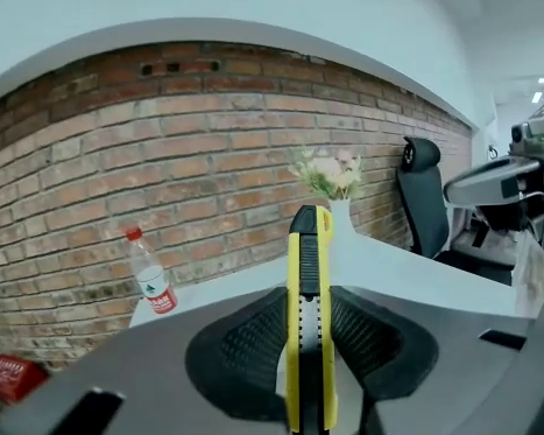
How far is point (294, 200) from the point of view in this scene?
1.856 ft

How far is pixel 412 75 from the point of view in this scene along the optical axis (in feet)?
1.588

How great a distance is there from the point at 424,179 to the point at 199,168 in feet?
3.157

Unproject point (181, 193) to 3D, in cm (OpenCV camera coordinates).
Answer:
(-24.1, -6.1, 45.0)

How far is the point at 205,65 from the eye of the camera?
15.23 inches

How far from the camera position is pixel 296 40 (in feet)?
1.164

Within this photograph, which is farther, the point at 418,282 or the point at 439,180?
the point at 439,180

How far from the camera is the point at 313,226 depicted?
11.7cm

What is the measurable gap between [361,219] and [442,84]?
1.036m

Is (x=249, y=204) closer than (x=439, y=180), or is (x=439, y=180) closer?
(x=249, y=204)

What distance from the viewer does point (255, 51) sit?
0.415 metres

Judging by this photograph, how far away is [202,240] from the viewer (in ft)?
1.615

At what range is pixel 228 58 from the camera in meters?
0.400

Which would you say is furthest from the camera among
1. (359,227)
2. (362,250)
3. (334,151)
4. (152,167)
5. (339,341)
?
(359,227)

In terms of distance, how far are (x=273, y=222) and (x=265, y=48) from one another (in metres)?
0.562

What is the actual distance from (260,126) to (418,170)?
74.3 cm

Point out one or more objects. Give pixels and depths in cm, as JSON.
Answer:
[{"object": "knife", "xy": [308, 289], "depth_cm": 10.1}]

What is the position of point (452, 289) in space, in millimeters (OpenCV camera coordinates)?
(391, 176, 256)
